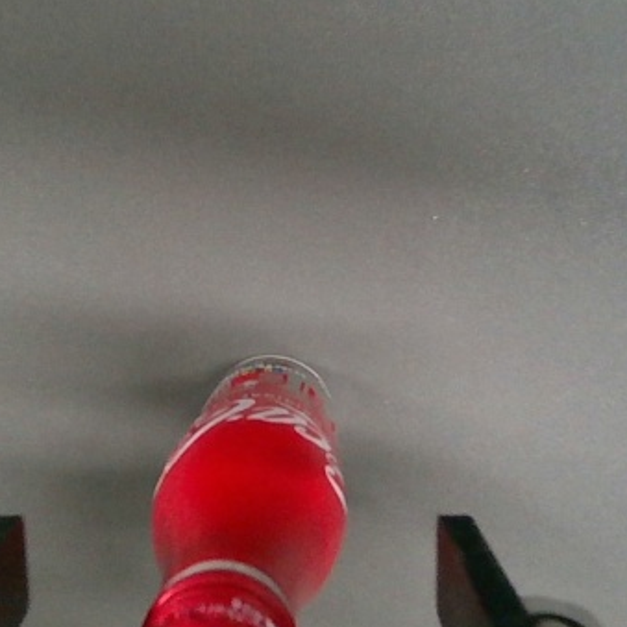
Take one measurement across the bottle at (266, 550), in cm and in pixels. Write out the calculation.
Real size ≈ 4.3 cm
Edge pixels: (154, 534), (335, 560)
Apparent size = sqrt((335 - 154)^2 + (560 - 534)^2) = 183 px
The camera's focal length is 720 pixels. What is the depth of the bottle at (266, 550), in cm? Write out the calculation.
Depth = focal length * real size / apparent size = 720 * 4.3 / 183 = 16.9 cm
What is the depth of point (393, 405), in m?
0.29
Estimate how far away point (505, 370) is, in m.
0.29
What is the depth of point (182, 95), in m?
0.28
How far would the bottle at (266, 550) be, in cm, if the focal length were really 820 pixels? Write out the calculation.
Depth = focal length * real size / apparent size = 820 * 4.3 / 183 = 19.3 cm
